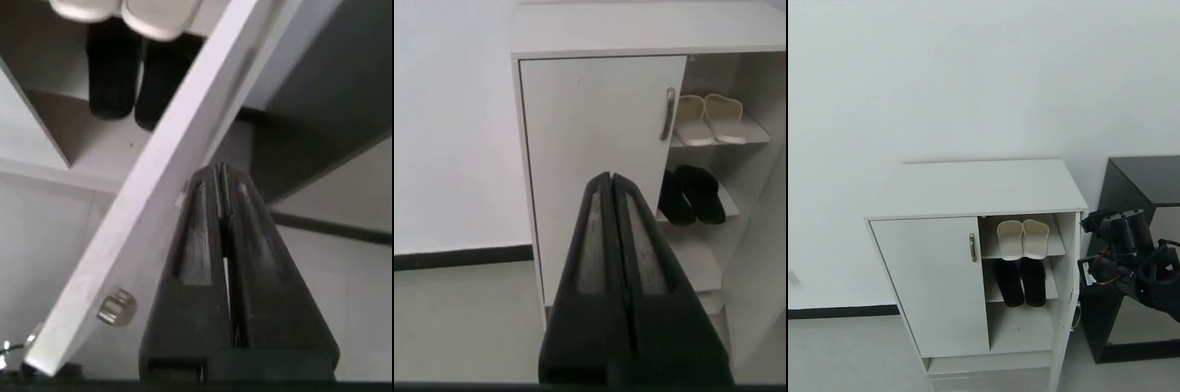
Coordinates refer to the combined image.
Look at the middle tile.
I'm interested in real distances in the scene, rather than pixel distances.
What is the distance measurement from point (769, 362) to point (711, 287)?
0.778 feet

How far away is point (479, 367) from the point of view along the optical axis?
2.749ft

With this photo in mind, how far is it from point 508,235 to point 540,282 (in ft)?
1.006

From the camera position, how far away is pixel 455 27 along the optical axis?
65.2 centimetres

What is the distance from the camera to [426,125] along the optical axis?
75.9 cm

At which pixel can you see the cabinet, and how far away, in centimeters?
(594, 121), 51.6 centimeters

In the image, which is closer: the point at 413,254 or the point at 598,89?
the point at 598,89

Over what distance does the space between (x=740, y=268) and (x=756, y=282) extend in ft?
0.181

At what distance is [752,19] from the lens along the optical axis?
1.937 feet

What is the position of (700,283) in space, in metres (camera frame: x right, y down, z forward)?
(0.274, 0.218, 0.889)

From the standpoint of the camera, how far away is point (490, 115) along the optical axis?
766mm

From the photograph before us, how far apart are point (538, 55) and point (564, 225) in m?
0.306

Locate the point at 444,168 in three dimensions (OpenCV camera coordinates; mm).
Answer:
(-345, -66, 834)

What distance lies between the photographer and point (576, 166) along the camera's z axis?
1.842ft

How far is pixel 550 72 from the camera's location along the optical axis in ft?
1.499

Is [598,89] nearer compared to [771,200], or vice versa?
[598,89]

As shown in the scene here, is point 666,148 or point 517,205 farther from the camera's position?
point 517,205

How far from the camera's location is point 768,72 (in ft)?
2.216
